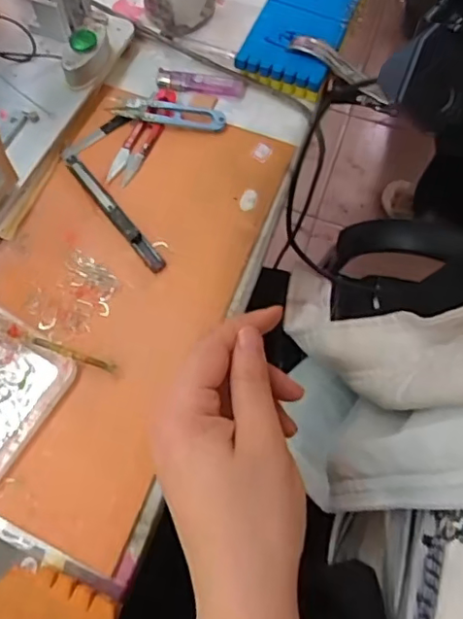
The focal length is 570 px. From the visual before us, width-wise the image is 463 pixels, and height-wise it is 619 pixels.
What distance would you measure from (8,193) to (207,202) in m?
0.153

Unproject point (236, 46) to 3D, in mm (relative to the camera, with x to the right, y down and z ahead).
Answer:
(5, -256, 507)

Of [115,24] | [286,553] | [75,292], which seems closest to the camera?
[286,553]

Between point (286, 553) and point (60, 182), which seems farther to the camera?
point (60, 182)

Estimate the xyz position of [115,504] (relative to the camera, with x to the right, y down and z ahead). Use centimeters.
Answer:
(-6.9, 10.7, 36.4)

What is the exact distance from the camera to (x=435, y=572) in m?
0.282

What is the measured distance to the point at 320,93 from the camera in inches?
18.61

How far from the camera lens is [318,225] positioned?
1210 millimetres

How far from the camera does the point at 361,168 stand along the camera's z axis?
48.54 inches

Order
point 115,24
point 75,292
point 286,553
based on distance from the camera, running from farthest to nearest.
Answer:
point 115,24 > point 75,292 > point 286,553

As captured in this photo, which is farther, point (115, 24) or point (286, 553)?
point (115, 24)

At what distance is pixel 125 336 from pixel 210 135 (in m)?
0.184

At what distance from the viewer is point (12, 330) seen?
0.376m

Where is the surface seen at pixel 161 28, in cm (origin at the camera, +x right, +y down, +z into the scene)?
(-6.8, -27.2, 49.9)

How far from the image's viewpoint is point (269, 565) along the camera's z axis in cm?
27.0

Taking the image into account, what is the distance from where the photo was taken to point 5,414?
1.242 feet

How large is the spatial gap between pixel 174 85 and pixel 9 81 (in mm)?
144

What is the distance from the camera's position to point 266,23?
47.8cm

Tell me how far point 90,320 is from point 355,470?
0.629 ft

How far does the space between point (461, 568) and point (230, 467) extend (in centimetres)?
9.9

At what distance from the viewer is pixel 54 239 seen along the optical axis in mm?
424

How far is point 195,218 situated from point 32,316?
0.138 m
